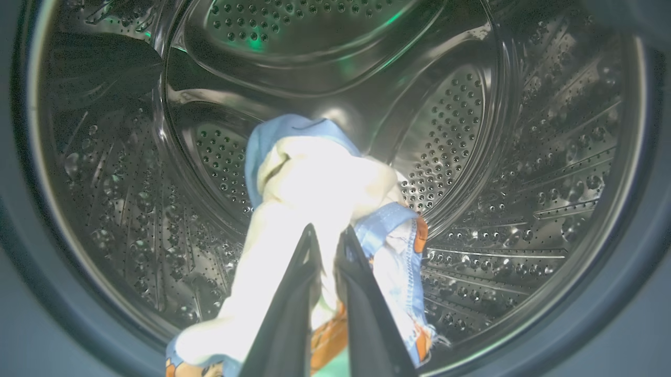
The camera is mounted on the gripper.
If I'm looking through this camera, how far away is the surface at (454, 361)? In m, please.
Depth: 0.20 metres.
